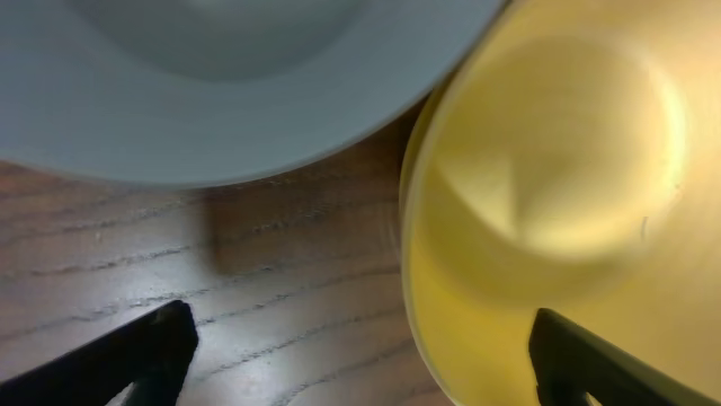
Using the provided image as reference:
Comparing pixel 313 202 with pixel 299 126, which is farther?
pixel 313 202

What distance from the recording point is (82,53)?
0.269ft

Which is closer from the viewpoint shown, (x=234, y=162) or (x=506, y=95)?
(x=234, y=162)

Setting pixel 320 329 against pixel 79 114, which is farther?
pixel 320 329

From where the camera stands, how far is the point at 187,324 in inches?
3.70

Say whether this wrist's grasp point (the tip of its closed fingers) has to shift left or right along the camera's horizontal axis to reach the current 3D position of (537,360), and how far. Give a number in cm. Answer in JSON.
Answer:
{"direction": "right", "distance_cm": 4.5}

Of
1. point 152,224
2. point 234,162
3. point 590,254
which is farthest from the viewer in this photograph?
point 590,254

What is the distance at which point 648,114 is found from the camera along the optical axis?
0.116 m

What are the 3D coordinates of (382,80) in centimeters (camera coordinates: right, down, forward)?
(0.5, -2.4, 7.3)

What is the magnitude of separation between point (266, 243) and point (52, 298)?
65 millimetres

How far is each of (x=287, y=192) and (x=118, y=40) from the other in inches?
2.24

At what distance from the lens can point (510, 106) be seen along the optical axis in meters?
0.110

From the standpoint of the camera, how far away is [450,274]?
0.396ft

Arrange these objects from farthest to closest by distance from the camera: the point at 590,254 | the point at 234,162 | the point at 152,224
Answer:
the point at 590,254 → the point at 152,224 → the point at 234,162

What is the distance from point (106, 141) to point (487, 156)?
0.098 meters

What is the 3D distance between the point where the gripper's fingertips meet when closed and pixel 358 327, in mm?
32

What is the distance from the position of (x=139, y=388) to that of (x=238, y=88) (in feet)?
0.247

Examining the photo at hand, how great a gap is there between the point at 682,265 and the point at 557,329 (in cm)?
7.5

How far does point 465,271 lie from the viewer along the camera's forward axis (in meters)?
0.123

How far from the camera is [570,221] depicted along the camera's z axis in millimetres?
124

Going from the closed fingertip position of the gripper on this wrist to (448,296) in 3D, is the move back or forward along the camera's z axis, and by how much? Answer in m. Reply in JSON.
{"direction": "forward", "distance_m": 0.024}

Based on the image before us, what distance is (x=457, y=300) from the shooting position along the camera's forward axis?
0.396 feet

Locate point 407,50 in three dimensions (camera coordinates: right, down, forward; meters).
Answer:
(0.010, -0.031, 0.074)

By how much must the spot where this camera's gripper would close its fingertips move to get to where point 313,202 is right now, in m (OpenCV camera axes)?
(-0.013, -0.035, 0.016)

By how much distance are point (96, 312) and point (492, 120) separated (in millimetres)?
135

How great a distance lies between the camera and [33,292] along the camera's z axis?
0.107 m

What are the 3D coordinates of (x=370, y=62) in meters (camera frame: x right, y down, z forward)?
(0.003, -0.032, 0.083)
